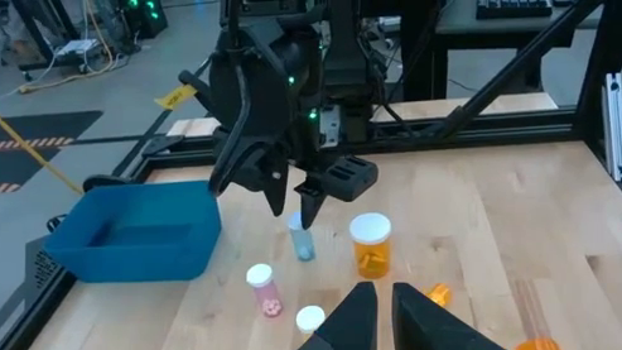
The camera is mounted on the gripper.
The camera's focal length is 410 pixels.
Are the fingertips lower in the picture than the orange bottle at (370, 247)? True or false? true
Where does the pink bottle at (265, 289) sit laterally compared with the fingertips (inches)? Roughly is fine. 4 left
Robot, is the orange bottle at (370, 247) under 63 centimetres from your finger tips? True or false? true
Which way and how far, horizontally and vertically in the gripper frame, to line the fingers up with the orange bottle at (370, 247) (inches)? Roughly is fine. 1 right; 4 down
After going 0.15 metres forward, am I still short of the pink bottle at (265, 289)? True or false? true
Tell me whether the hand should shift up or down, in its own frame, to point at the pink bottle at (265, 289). down
